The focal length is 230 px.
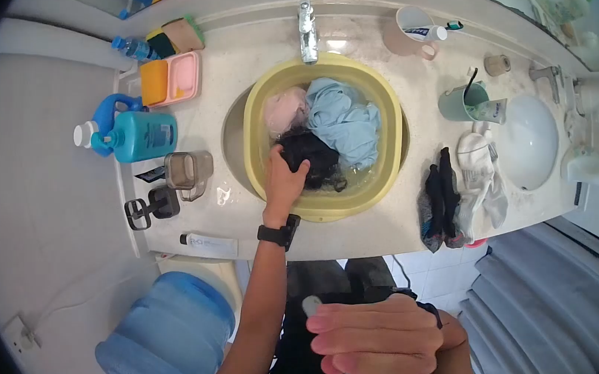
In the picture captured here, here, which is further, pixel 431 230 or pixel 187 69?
pixel 431 230

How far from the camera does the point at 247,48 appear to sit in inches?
17.07

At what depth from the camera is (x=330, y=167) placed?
52.6 cm

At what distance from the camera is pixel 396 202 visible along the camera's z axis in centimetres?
48.8

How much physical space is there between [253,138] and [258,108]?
0.070 m

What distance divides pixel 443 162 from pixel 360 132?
20.2cm

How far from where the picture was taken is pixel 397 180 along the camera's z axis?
1.561ft

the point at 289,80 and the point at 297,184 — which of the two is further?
the point at 289,80

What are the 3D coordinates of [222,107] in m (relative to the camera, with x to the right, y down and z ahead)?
(-0.175, -0.177, 0.471)

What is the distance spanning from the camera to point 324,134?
49.3cm

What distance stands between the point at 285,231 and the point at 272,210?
45mm

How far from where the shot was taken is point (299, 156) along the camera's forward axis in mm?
461

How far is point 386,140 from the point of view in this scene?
0.489 metres

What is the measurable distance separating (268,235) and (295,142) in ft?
0.715

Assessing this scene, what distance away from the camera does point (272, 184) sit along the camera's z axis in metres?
0.423

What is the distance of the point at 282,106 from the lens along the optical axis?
0.489m

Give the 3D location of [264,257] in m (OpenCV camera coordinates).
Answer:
(-0.059, 0.120, 0.368)

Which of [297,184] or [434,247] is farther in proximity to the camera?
[434,247]

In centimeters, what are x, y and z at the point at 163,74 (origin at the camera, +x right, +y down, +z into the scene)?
(-32.0, -25.7, 41.0)

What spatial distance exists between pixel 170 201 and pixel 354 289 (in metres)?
0.518

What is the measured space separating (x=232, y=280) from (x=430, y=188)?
55.7cm
